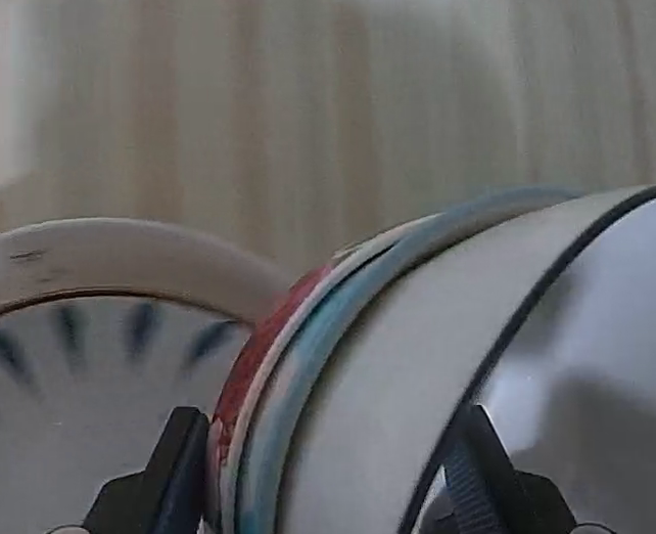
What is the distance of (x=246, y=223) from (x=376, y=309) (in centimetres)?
13.3

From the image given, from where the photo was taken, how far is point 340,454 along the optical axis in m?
0.083

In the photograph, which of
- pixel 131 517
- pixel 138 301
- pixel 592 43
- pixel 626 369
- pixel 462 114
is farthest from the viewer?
pixel 592 43

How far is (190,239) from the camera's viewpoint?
0.177 metres

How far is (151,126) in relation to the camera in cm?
20.9

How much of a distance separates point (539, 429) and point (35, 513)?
0.155m

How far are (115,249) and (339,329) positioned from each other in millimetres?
96

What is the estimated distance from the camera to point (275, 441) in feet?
0.309

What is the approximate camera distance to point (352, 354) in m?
0.094

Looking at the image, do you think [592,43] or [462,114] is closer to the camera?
[462,114]

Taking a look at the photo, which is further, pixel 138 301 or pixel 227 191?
pixel 227 191

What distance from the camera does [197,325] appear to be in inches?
7.02

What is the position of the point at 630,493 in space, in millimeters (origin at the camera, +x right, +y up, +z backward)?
(78, -58, -140)

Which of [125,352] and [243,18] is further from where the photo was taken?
[243,18]

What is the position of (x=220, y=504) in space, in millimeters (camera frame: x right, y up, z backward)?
(-19, -41, -103)

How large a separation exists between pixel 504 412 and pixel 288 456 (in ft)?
0.262

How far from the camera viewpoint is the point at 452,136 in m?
0.258

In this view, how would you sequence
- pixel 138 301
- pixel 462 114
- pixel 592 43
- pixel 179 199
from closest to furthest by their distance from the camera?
pixel 138 301
pixel 179 199
pixel 462 114
pixel 592 43

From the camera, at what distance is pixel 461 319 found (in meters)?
0.081

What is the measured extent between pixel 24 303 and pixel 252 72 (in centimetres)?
11.8

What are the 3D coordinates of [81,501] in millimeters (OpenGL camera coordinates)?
(-80, -76, -182)

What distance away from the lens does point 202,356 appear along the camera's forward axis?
18.5 centimetres

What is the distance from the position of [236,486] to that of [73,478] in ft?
0.361
